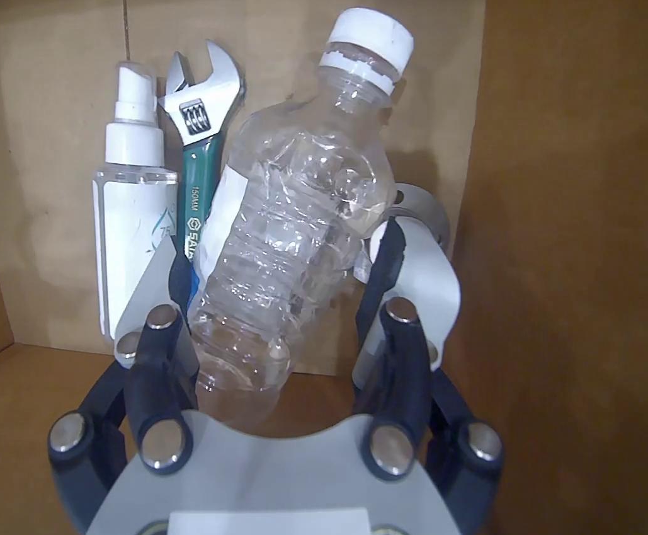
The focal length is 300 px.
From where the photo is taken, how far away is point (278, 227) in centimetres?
9.7

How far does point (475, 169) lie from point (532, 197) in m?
0.044

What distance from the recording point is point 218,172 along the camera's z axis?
0.156 m

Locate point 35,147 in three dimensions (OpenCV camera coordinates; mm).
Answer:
(-167, -68, 144)

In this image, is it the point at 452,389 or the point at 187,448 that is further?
the point at 452,389

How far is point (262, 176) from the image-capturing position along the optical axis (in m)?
0.096

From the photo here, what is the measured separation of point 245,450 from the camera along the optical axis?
0.060m

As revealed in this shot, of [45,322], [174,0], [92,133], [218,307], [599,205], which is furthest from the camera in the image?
[45,322]

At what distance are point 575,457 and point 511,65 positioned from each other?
0.422 ft

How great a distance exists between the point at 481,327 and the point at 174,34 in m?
0.196

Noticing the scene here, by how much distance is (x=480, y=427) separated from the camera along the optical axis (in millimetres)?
77

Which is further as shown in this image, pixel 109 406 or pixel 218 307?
pixel 218 307

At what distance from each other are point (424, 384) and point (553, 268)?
0.181ft

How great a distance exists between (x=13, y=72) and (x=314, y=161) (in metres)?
0.189

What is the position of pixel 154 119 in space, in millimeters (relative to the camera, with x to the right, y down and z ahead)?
(-83, -71, 130)

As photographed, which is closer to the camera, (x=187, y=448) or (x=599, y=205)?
(x=187, y=448)

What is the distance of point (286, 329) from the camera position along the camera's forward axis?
108 mm

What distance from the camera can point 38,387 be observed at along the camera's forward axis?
5.95 inches

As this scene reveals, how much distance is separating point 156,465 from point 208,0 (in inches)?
6.99

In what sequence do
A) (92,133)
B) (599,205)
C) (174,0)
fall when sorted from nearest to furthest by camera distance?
1. (599,205)
2. (174,0)
3. (92,133)

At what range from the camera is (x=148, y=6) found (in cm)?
12.1

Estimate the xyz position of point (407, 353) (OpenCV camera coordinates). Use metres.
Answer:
(0.021, 0.022, 0.082)

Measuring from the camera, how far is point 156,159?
0.437 ft
